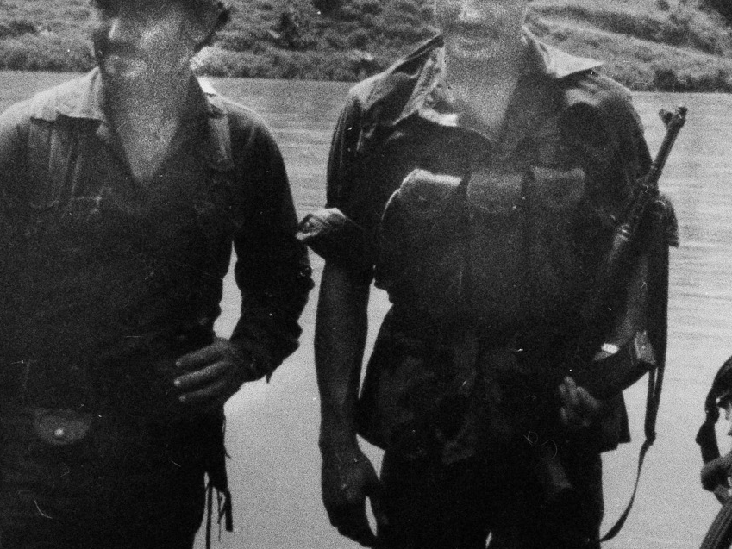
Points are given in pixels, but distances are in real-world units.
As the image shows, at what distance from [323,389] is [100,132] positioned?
74 centimetres

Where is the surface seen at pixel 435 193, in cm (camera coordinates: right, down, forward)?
(15, -18, 313)

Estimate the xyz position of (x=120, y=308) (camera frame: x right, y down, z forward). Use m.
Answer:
(-0.53, 0.07, 3.22)

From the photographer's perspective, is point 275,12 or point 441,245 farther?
point 275,12

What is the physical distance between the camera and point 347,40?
4.23 meters

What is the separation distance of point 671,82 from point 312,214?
150cm

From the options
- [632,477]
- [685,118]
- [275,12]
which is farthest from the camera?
[632,477]

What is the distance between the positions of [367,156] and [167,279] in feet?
1.69

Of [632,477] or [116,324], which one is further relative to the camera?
[632,477]

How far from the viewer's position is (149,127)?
3.23 meters

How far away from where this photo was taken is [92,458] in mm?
3225

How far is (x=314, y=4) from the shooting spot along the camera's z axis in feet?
14.0

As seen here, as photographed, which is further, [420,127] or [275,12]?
[275,12]

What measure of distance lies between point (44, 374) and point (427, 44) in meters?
1.11

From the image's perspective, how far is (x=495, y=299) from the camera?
317 cm

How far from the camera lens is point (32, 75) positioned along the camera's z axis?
156 inches

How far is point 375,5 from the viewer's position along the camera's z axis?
418 cm

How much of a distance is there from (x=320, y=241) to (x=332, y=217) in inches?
2.3

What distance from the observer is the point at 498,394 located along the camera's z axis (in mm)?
3150

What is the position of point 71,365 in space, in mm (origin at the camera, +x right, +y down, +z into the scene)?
(-640, 198, 3216)

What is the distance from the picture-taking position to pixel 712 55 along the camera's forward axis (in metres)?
4.32

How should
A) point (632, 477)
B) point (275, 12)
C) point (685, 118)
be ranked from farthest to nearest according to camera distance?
1. point (632, 477)
2. point (275, 12)
3. point (685, 118)

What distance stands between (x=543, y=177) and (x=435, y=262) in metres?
0.30
